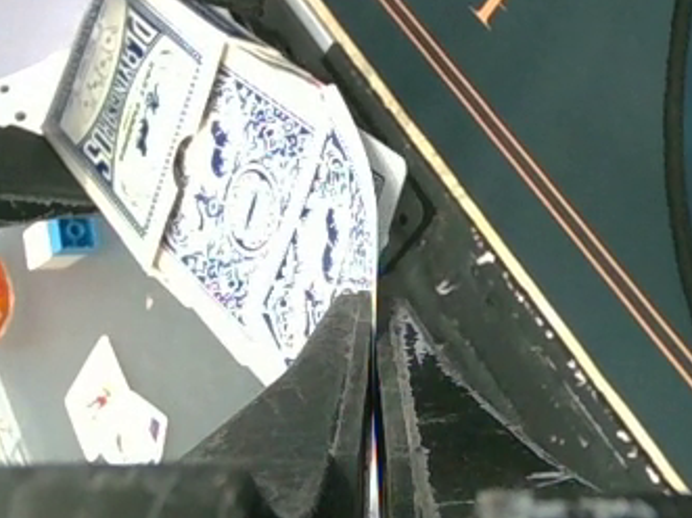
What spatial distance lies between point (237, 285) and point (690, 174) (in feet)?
0.788

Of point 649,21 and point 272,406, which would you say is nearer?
point 272,406

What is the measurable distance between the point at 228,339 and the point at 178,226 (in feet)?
0.115

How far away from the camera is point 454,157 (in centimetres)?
47.8

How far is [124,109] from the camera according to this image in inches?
10.11

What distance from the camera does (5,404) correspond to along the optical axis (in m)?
0.863

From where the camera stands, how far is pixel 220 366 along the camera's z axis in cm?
61.9

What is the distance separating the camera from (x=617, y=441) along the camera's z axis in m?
0.413

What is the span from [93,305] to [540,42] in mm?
447

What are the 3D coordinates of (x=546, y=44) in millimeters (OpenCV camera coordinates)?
(98, -104, 432)

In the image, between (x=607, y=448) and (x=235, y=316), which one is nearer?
(x=235, y=316)

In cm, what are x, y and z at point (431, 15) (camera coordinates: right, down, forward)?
(4.7, -13.3, 48.6)

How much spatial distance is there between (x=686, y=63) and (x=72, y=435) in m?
0.587

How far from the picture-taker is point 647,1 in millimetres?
392

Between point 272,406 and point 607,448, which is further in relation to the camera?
point 607,448

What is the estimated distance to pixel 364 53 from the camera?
20.60 inches

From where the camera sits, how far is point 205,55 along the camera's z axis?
227mm

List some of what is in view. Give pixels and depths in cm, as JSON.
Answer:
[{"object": "card box", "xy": [130, 109], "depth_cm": 25.4}]
